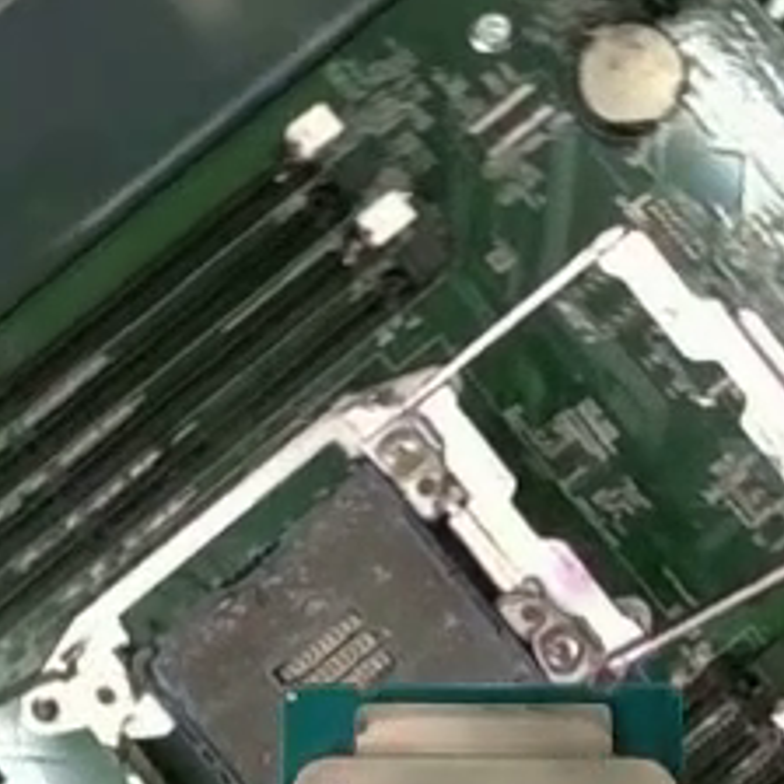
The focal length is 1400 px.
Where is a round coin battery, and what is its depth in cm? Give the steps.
Location: (617, 71)
Opposite edges: (631, 22), (631, 134)
Size in the image = 134 - 22 = 112 px
True size: about 2.1 cm
Distance = focal length * true size / size in the image = 1400 * 2.1 / 112 = 26.2 cm
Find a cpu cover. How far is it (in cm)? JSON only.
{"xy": [733, 372], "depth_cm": 26.3}
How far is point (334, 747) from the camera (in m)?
0.154
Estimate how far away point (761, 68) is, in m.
0.267
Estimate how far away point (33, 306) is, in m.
0.265
